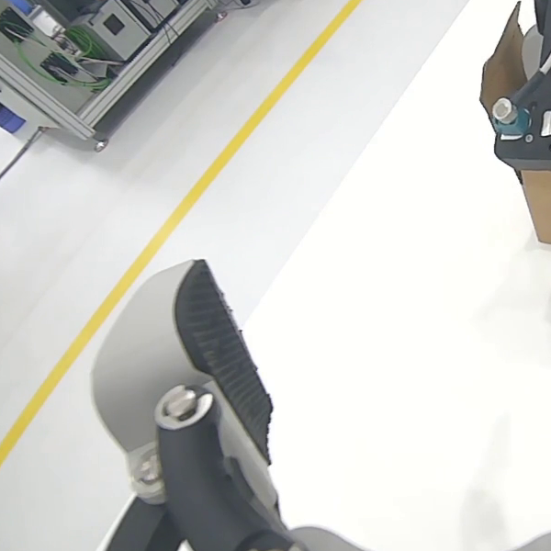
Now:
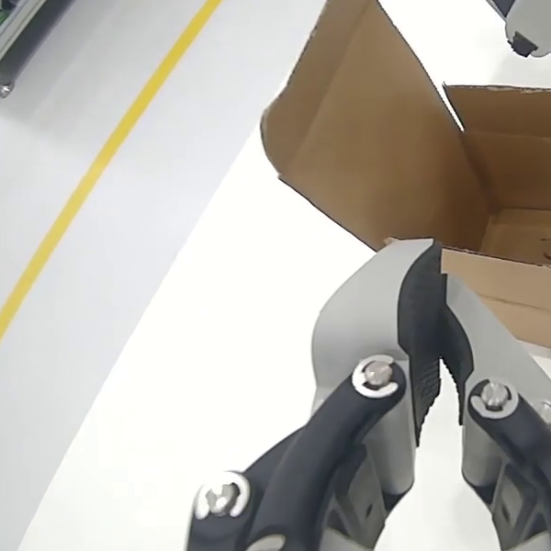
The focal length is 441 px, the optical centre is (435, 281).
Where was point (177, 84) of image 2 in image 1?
[256, 142]
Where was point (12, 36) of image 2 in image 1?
[111, 100]
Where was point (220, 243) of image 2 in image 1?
[348, 215]
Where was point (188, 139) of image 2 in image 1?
[263, 187]
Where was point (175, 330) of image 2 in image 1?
[314, 271]
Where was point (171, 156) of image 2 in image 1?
[247, 201]
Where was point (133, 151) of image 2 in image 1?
[214, 197]
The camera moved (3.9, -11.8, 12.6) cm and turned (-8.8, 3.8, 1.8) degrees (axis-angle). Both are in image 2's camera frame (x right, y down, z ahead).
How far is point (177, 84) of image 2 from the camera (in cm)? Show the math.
In image 1: (256, 142)
Lens distortion: too large to triangulate
Depth by eye ≈ 157.6 cm
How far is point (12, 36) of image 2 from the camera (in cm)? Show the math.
In image 1: (111, 100)
Lens distortion: too large to triangulate
Depth by eye ≈ 192.8 cm
